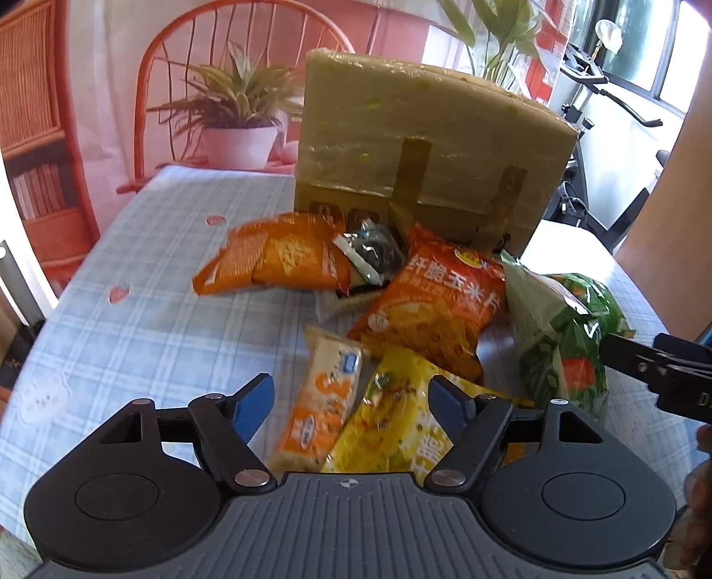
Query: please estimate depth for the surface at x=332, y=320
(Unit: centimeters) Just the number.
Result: 30.4
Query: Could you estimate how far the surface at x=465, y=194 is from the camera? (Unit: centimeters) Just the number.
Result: 32.7
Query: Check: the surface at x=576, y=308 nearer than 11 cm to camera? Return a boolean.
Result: False
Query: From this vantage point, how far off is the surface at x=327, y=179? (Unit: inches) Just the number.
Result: 13.1
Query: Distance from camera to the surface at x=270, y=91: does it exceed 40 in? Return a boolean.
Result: False
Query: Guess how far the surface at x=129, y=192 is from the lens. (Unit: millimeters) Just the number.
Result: 515
